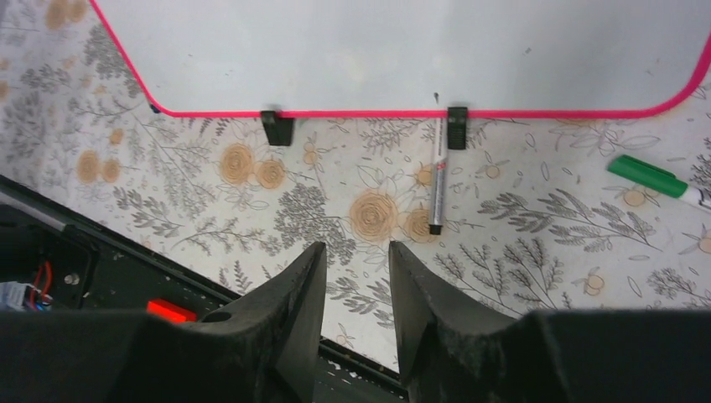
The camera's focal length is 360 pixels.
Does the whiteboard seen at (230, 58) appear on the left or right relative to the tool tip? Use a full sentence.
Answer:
Relative to the gripper, the whiteboard seen at (230, 58) is on the left.
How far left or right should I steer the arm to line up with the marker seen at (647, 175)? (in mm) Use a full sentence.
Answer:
Seen from the wrist camera, the marker seen at (647, 175) is offset from the fingertips by 181 mm right.
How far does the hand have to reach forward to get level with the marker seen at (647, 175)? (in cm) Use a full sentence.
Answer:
To be level with the marker seen at (647, 175), the gripper must still advance 7.6 cm.
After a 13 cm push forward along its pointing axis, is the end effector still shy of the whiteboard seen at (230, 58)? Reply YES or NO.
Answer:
YES
